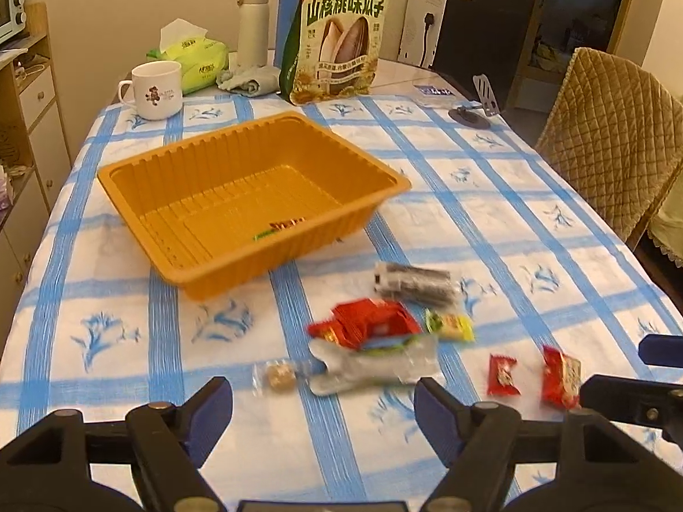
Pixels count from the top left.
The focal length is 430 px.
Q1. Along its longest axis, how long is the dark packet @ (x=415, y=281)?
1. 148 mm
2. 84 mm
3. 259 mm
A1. 2. 84 mm

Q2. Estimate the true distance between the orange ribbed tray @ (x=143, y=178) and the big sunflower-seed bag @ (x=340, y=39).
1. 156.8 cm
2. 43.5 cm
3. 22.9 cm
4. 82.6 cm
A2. 2. 43.5 cm

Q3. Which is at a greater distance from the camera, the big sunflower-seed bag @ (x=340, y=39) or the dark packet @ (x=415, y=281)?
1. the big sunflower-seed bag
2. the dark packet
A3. 1. the big sunflower-seed bag

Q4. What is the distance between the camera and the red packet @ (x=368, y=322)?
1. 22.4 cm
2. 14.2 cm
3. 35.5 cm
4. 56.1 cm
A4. 3. 35.5 cm

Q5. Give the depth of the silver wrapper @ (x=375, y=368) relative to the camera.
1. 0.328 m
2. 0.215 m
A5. 1. 0.328 m

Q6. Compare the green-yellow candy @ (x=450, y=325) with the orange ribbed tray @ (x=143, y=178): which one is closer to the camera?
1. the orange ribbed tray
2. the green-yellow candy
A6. 2. the green-yellow candy

